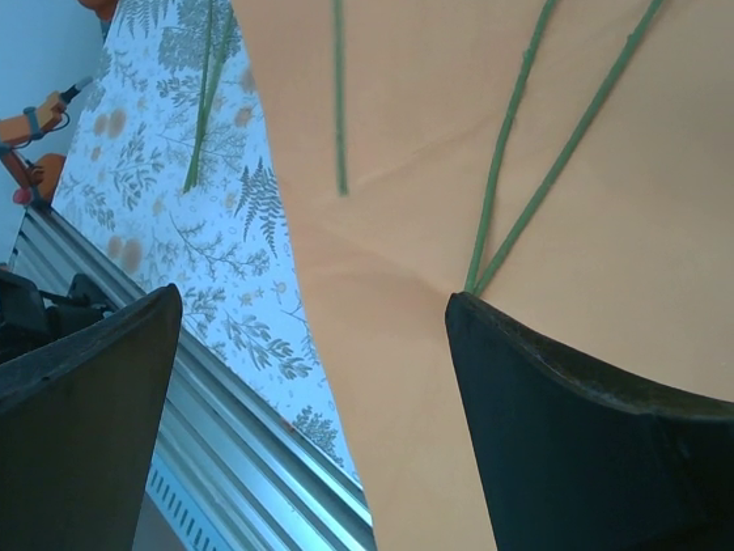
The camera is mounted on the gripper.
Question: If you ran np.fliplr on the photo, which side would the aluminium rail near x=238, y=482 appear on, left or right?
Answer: right

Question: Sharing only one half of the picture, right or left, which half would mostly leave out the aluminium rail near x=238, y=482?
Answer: right

